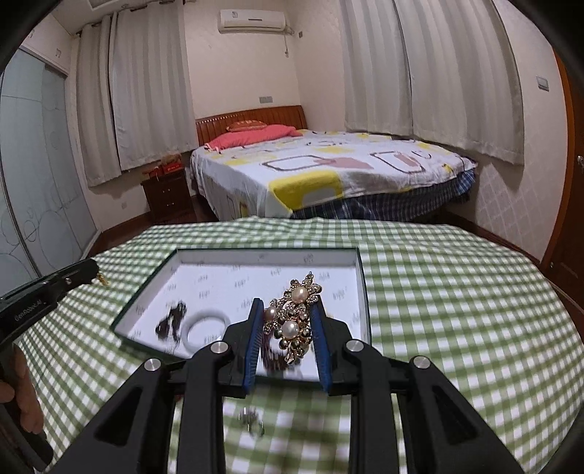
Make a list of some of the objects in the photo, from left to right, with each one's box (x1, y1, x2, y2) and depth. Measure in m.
1. white tray: [111, 249, 370, 381], 0.353 m
2. wooden nightstand: [141, 169, 194, 224], 1.995 m
3. black hair clip: [155, 301, 187, 343], 0.284 m
4. silver ring: [181, 310, 231, 354], 0.278 m
5. bed: [191, 106, 476, 221], 0.619 m
6. red pillow: [205, 125, 303, 151], 1.927 m
7. red pillow: [226, 120, 268, 132], 2.044 m

